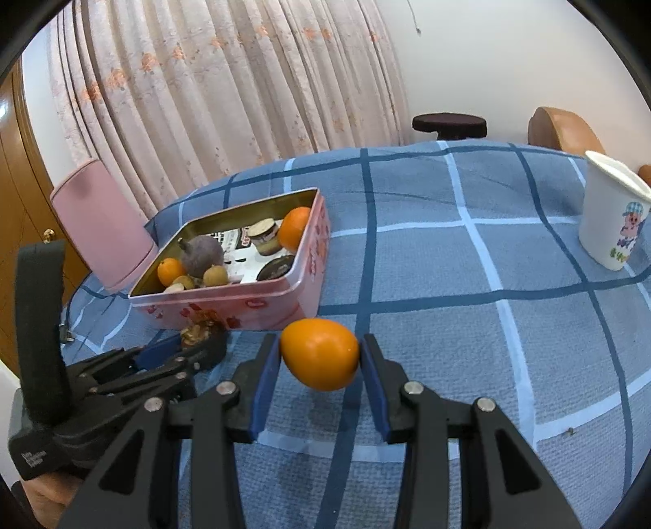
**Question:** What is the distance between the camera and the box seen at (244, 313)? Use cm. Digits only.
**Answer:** 18.1

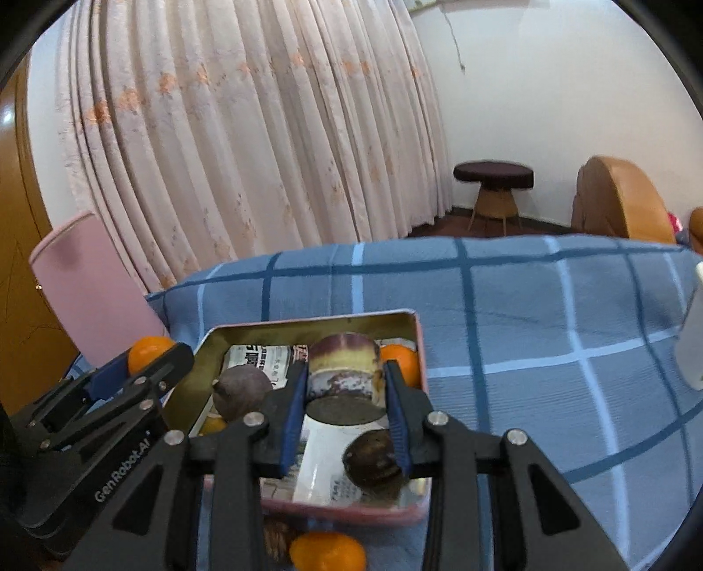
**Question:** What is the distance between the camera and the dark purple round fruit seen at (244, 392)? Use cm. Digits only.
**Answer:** 18.0

